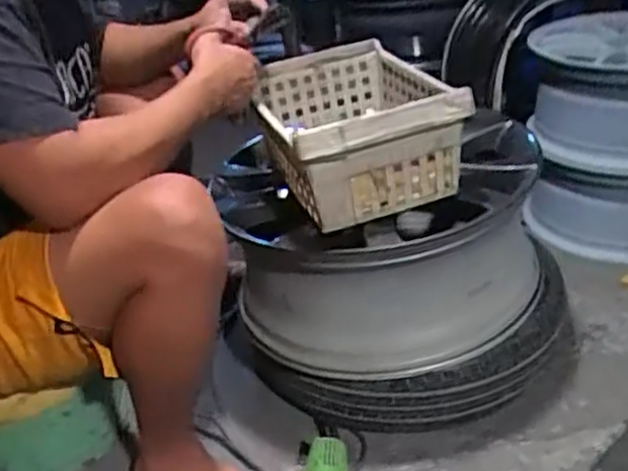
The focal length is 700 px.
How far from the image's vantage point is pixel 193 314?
30.90 inches

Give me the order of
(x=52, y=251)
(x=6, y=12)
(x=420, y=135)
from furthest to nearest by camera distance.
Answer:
(x=420, y=135)
(x=52, y=251)
(x=6, y=12)

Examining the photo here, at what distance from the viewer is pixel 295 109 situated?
3.968ft

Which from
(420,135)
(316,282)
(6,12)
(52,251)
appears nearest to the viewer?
(6,12)

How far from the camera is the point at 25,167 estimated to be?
729 mm

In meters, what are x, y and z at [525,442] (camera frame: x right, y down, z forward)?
(0.318, 0.311, 1.043)

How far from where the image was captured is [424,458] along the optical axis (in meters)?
1.058

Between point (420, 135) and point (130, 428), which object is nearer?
point (420, 135)

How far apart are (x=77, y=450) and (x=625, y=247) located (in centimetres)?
115.5

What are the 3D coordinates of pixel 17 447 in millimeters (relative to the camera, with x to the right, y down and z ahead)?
(-436, 312, 1062)

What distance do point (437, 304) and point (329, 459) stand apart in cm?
26.1

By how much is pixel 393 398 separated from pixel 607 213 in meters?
0.742

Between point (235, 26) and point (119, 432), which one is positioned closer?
point (235, 26)

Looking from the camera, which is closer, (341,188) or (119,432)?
(341,188)

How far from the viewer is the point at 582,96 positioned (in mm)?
1451

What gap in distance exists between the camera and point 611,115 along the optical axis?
1.387 m

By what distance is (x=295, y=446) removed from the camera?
1.100 m

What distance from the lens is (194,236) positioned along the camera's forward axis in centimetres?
75.3

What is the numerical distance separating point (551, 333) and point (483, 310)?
14.5 centimetres

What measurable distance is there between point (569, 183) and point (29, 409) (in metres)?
1.106

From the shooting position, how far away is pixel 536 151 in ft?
3.597

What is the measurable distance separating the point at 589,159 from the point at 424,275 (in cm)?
65.0

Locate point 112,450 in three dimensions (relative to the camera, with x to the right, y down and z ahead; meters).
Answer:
(-0.318, 0.340, 1.132)
